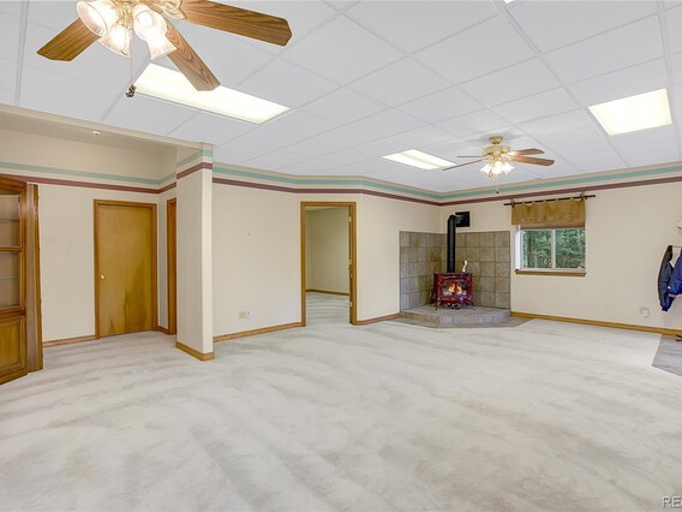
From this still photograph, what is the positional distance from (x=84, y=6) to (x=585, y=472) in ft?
11.3

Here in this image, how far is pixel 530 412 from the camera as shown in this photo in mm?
2945

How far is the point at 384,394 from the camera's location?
3390mm

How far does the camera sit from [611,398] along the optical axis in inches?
125

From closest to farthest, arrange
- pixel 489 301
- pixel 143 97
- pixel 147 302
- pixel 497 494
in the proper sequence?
1. pixel 497 494
2. pixel 143 97
3. pixel 147 302
4. pixel 489 301

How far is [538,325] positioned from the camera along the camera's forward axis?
6.29m

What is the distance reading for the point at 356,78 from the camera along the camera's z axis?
2.81m

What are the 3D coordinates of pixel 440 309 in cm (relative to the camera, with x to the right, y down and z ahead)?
(195, 105, 720)

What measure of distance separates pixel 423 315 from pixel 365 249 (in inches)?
63.4

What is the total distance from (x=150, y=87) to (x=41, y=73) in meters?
0.71

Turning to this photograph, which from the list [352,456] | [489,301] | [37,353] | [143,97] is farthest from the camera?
[489,301]

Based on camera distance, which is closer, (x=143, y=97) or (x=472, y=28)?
(x=472, y=28)

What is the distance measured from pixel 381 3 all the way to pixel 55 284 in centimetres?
570

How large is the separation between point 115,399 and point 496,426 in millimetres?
3210

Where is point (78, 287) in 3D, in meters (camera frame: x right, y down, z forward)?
(-3.79, 0.46, 5.56)

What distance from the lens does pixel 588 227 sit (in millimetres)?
6240

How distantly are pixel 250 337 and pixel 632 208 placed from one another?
6358mm

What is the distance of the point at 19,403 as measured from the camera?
333 centimetres

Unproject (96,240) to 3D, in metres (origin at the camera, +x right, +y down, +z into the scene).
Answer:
(-3.63, -0.22, 5.70)

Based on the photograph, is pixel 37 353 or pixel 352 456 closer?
pixel 352 456

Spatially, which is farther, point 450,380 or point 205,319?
point 205,319

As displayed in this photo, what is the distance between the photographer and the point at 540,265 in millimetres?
7080

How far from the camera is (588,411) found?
9.65ft
